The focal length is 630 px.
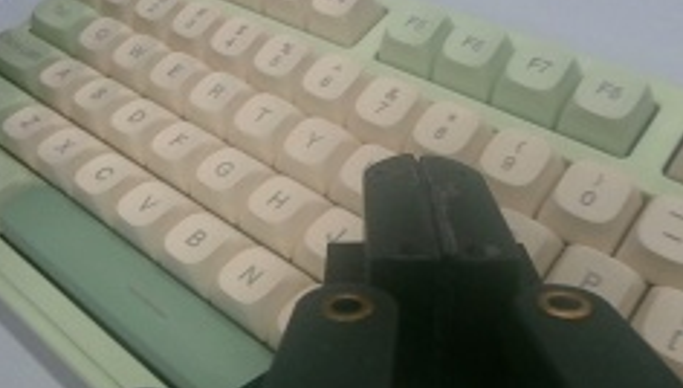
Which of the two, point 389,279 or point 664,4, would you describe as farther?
point 664,4

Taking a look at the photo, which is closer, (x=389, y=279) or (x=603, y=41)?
(x=389, y=279)

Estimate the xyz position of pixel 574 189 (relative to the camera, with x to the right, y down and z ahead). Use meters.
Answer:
(0.051, -0.001, 0.134)

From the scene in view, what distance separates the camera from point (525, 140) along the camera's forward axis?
0.145 metres

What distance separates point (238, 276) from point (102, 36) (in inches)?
4.35

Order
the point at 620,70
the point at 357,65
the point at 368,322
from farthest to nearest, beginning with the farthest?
the point at 357,65
the point at 620,70
the point at 368,322

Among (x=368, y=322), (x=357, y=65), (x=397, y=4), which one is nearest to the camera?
(x=368, y=322)

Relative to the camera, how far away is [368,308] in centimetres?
7.3

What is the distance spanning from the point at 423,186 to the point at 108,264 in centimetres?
8.9

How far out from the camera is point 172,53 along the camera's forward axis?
0.642ft

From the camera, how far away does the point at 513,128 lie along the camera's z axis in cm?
14.8

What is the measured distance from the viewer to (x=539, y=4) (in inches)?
9.30

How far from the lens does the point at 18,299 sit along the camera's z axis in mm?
159

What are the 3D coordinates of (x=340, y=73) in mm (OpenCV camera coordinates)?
(0, -32, 172)

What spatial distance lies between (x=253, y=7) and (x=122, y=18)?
1.79 inches

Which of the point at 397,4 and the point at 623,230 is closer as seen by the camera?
the point at 623,230

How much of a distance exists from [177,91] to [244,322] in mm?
79

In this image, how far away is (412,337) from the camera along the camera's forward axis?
8.0 cm

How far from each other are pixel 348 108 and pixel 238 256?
50mm

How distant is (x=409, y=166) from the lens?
10.7 centimetres

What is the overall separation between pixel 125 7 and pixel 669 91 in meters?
0.170

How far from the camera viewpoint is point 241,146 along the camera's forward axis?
173 mm

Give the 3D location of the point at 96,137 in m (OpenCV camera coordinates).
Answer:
(-0.072, -0.017, 0.190)
